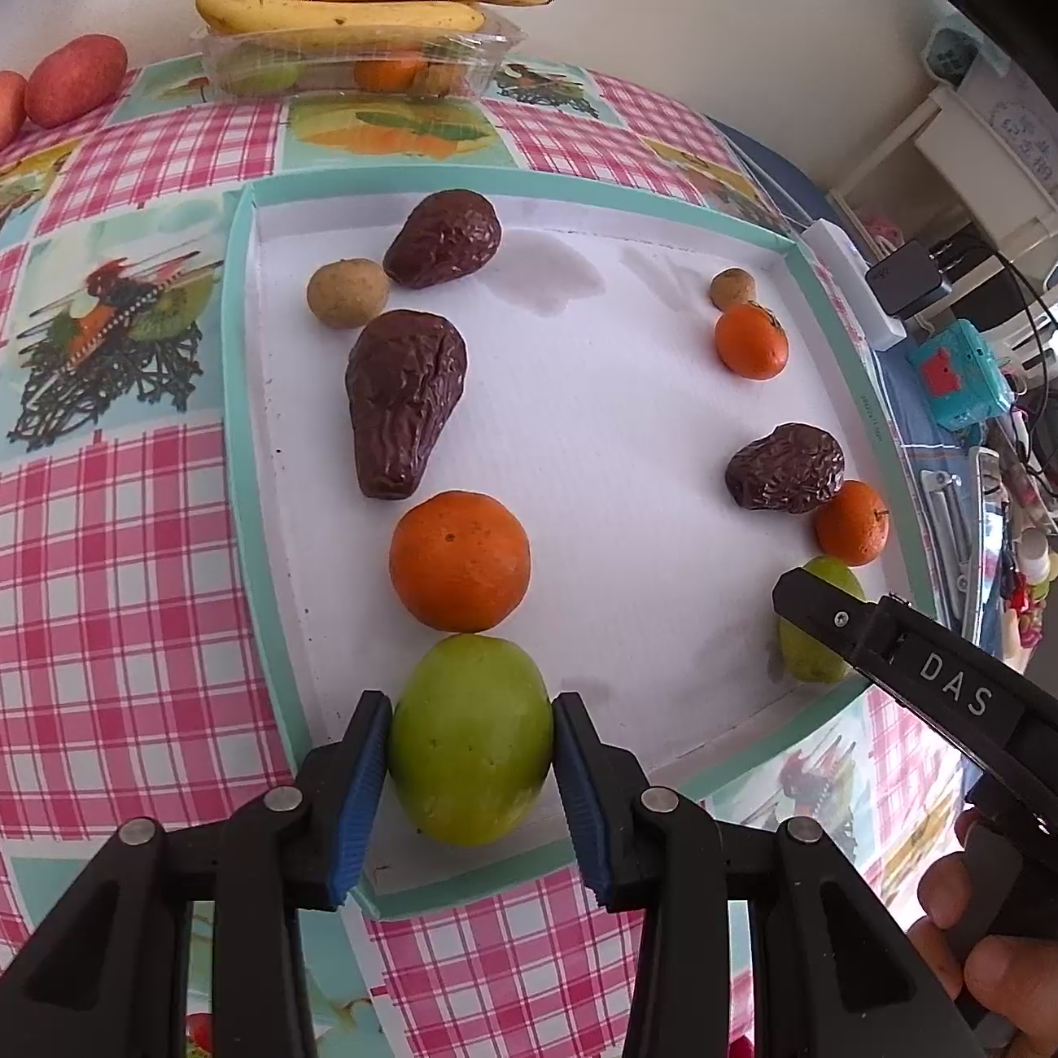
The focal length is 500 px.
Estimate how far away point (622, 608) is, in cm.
15.5
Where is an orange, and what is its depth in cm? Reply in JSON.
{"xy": [457, 556], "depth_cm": 11.4}
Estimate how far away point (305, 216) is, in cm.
14.6
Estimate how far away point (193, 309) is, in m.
0.14
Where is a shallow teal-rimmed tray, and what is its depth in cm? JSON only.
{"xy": [299, 200], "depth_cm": 13.8}
